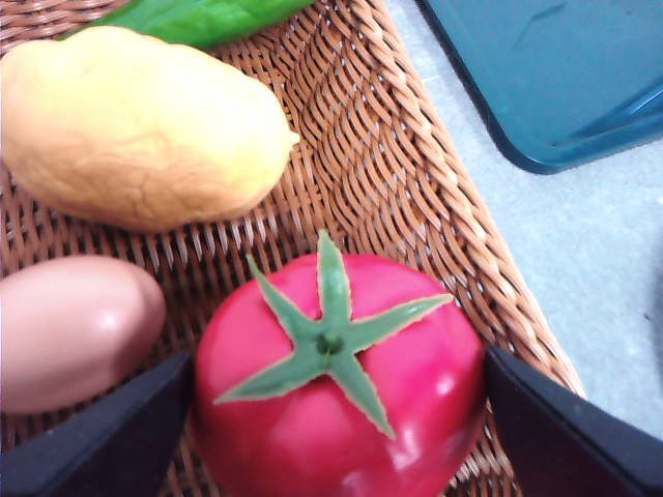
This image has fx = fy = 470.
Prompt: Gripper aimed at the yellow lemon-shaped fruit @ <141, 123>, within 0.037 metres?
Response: Nope.

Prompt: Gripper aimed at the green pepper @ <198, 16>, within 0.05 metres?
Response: Nope.

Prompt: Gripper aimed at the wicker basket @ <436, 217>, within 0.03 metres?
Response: Nope.

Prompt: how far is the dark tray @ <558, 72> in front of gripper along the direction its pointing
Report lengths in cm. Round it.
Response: 18 centimetres ahead.

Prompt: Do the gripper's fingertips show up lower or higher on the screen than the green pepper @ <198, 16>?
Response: In the photo, the gripper's fingertips appear lower than the green pepper @ <198, 16>.

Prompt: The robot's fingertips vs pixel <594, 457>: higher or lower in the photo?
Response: The robot's fingertips are higher in the photo.

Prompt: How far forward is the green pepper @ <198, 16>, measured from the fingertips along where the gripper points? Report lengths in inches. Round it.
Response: Still 4 inches.

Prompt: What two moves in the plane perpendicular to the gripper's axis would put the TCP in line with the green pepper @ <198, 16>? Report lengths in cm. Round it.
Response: The gripper should go 5 centimetres left and 9 centimetres up.

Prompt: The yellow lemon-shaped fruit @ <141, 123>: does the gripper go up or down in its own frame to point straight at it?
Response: You'd move up.

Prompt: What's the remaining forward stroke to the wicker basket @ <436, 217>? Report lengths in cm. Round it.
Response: Something like 5 centimetres.

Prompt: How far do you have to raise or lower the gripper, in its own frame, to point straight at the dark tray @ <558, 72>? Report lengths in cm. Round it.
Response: The TCP, moving up or down in the gripper's own frame to center on the dark tray @ <558, 72>, needs to go 7 centimetres up.

